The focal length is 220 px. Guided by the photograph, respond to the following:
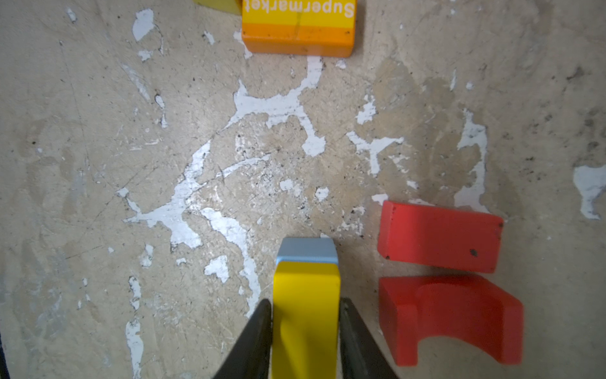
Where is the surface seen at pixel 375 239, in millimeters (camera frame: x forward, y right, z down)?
(132, 44, 28)

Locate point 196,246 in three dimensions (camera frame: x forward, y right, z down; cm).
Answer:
(13.6, -6.6, 3.3)

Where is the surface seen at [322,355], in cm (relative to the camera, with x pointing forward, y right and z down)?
(9.1, 0.8, 6.5)

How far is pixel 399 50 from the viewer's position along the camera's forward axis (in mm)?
123

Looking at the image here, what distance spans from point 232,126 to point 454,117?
0.130 meters

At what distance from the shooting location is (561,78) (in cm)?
12.2

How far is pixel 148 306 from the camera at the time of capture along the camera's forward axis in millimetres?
141

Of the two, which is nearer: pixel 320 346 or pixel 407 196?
pixel 320 346

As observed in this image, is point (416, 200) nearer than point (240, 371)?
No

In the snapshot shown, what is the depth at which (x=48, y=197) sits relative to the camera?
137 millimetres

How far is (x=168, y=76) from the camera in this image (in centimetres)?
12.8

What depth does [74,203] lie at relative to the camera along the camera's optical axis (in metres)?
0.136

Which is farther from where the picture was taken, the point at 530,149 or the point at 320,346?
the point at 530,149

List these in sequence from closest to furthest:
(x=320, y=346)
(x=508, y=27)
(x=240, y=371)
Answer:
1. (x=240, y=371)
2. (x=320, y=346)
3. (x=508, y=27)

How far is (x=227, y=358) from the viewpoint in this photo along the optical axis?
0.212 feet

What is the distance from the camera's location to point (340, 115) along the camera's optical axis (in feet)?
0.415

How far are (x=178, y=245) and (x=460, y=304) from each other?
0.549 ft

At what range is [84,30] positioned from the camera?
0.127m

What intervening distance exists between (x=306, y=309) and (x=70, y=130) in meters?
0.169

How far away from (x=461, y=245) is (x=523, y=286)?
0.193ft

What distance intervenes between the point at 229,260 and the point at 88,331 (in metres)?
0.106

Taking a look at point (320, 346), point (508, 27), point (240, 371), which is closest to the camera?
point (240, 371)

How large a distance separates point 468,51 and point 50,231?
27.1 cm
